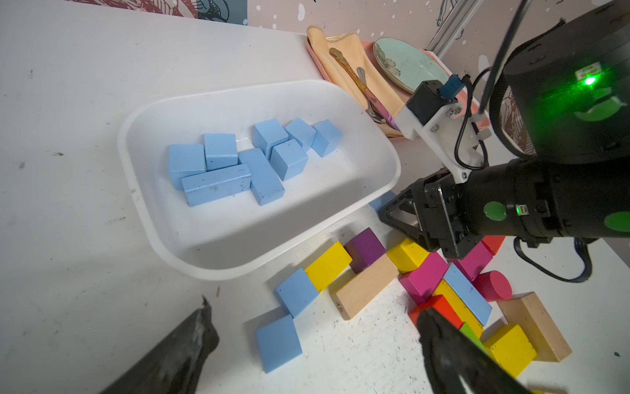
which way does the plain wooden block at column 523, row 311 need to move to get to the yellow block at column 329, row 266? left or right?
left
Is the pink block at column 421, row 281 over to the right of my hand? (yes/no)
yes
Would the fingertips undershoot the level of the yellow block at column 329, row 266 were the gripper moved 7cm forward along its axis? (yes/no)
yes
